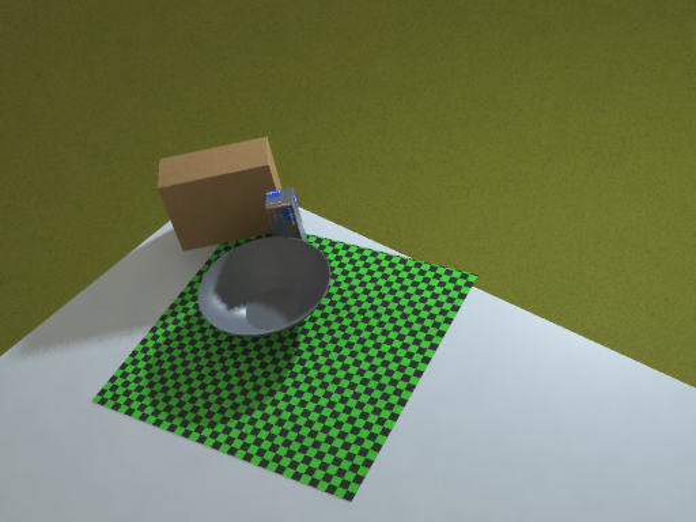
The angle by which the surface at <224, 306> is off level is 41°.
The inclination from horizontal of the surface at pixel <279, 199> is 1°.
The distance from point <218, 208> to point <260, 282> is 0.128 meters.
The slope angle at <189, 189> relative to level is 89°.
